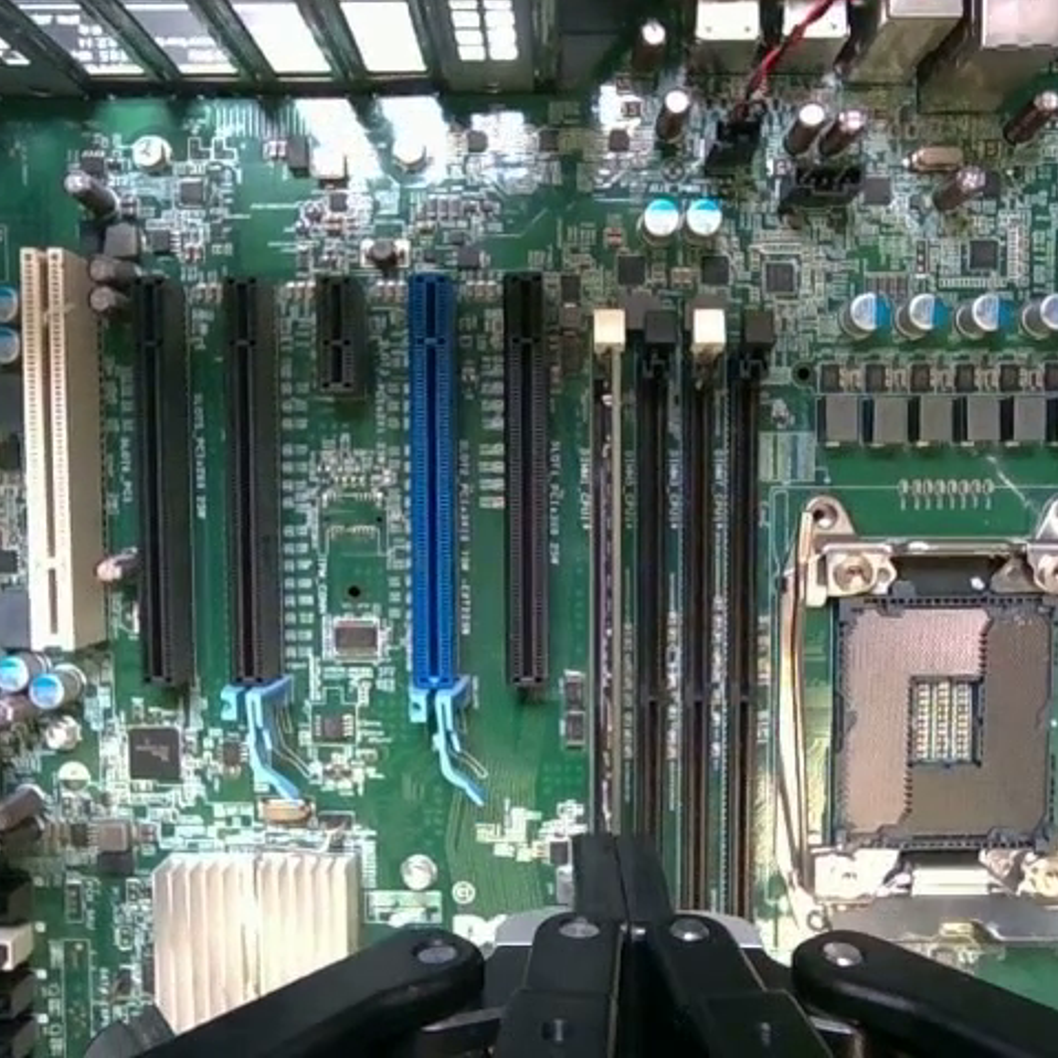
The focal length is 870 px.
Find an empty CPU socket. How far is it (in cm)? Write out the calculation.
Location: (942, 710)
Endpoints: (944, 847), (948, 598)
Apparent span = sqrt((948 - 944)**2 + (847 - 598)**2) = 249 px
Actual span ~ 5.8 cm
Depth = focal length * actual span / apparent span = 870 * 5.8 / 249 = 20.3 cm
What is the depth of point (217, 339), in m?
0.198
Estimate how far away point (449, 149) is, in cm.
19.6
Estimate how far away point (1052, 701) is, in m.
0.198
